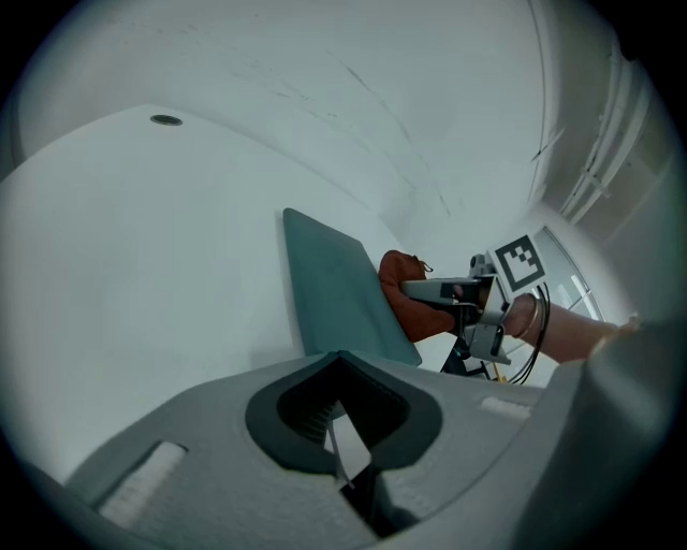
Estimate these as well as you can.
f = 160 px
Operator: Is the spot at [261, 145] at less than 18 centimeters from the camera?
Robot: No.
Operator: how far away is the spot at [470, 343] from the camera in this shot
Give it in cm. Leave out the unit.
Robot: 17
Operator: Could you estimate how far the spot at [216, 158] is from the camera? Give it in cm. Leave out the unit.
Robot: 18
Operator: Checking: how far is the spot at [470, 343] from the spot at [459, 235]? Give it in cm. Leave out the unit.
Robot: 142
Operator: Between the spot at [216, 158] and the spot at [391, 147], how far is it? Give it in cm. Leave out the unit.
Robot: 56
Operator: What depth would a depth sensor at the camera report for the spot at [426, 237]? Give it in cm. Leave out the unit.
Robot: 106
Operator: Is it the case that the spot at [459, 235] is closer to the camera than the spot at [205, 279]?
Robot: No.
